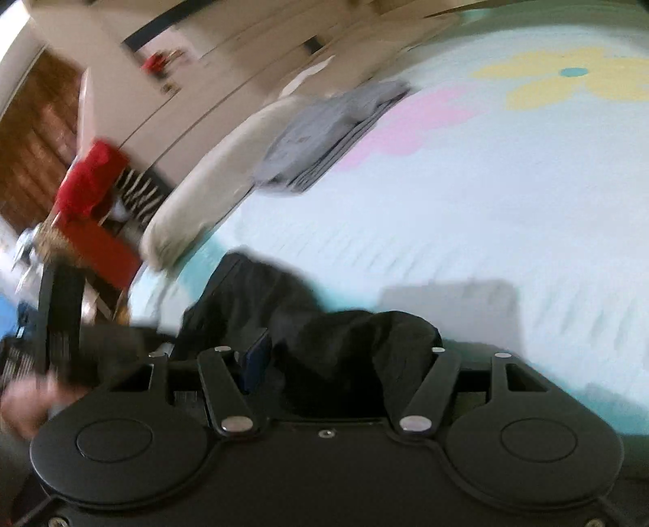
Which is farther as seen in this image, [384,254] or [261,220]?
[261,220]

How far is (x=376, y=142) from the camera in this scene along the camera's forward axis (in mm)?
437

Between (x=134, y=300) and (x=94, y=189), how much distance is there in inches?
12.57

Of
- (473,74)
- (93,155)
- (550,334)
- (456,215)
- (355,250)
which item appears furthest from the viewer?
(93,155)

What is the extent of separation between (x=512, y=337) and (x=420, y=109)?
1.329 feet

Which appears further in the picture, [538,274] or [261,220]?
[261,220]

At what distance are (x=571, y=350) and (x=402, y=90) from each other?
1.704 feet

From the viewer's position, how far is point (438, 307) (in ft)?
0.68

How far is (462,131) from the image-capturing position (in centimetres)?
32.7

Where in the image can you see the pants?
[324, 336]

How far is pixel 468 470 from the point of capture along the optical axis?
0.134ft

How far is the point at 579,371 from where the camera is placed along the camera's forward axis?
11.9 cm

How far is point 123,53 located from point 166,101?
246 millimetres

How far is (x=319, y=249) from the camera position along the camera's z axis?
0.34 m

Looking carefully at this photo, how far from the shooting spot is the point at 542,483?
0.107 feet

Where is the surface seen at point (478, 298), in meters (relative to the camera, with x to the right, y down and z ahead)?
(0.104, 0.022, 0.192)

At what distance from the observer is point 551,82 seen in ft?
0.93

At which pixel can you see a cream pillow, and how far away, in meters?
[202, 202], 0.575 meters

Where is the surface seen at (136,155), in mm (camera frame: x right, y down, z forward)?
(-557, -321, 716)
